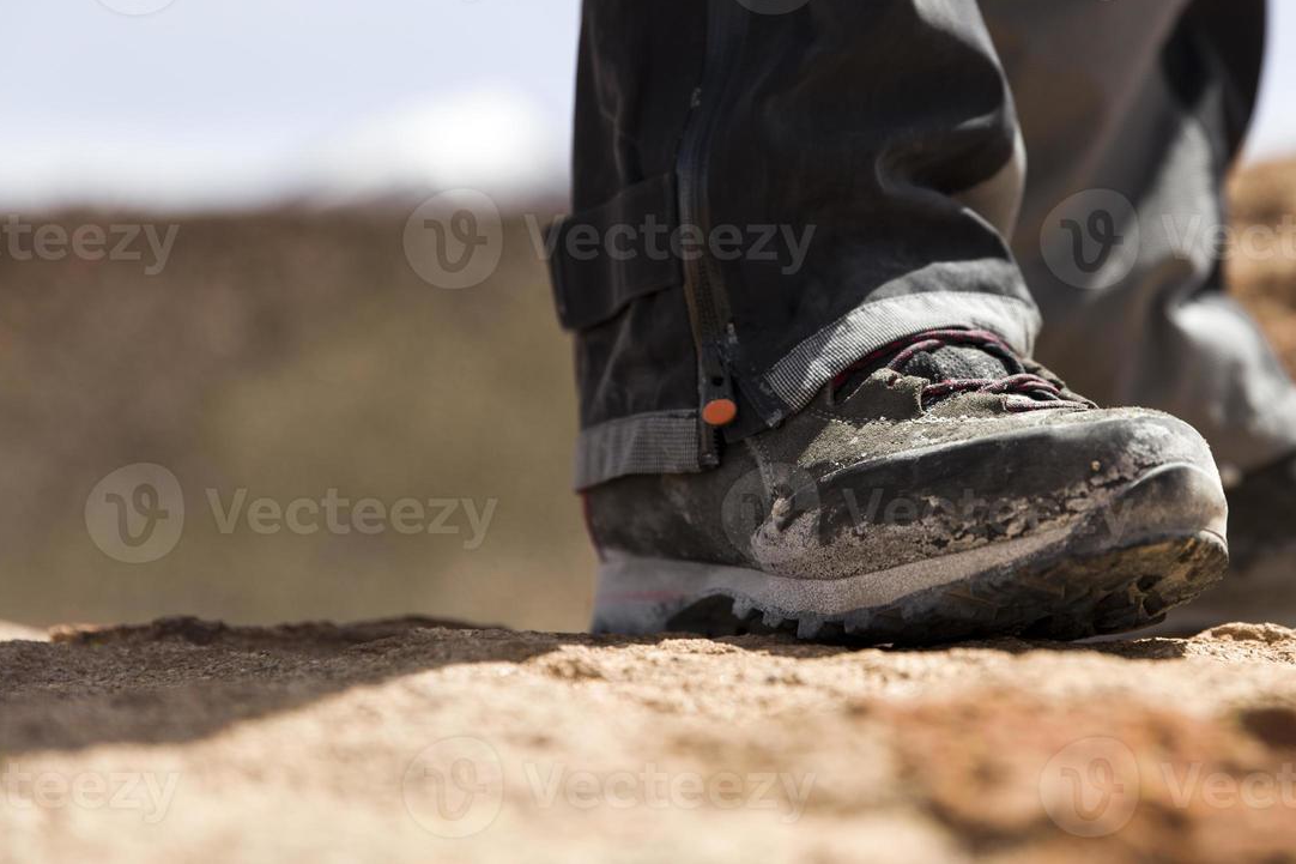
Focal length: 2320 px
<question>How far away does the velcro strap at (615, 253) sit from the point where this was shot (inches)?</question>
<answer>It's roughly 40.0 inches from the lens.</answer>
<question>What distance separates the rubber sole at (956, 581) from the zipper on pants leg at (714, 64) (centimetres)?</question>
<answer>About 25.2 centimetres apart.</answer>
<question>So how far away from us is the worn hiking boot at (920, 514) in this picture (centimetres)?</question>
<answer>It's 89.1 centimetres away.</answer>
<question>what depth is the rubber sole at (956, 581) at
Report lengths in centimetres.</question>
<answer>88.4 centimetres from the camera.</answer>
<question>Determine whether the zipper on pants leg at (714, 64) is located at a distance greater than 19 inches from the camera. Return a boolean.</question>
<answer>True</answer>
